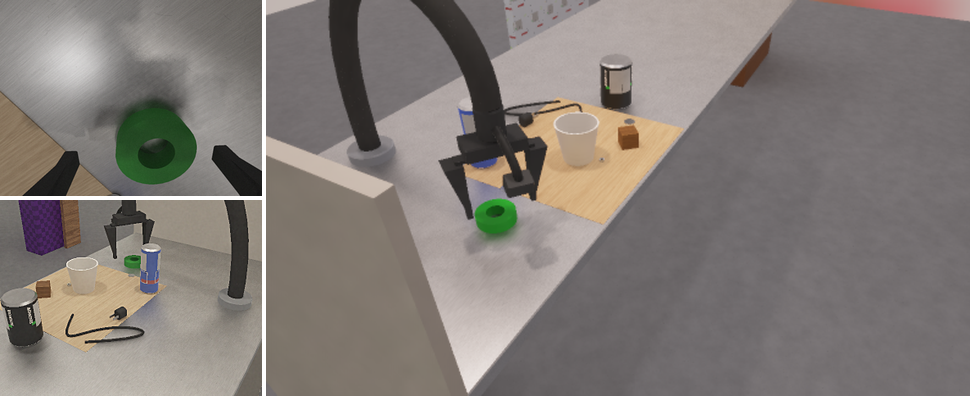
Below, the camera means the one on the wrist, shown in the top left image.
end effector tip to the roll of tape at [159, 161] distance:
3 cm
